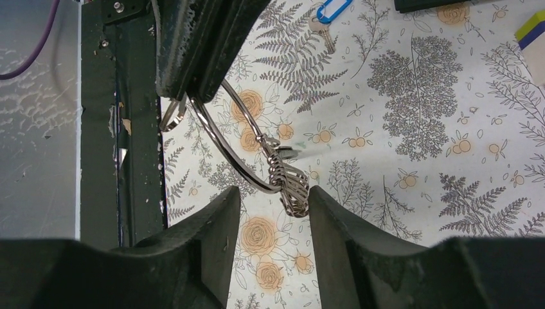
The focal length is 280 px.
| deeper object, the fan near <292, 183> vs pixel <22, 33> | pixel <22, 33> |
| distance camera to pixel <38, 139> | 393 millimeters |
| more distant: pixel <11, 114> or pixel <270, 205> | pixel <11, 114> |
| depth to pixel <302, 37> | 322 millimeters |
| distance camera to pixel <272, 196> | 300 millimeters |
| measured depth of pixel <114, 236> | 335 millimeters |
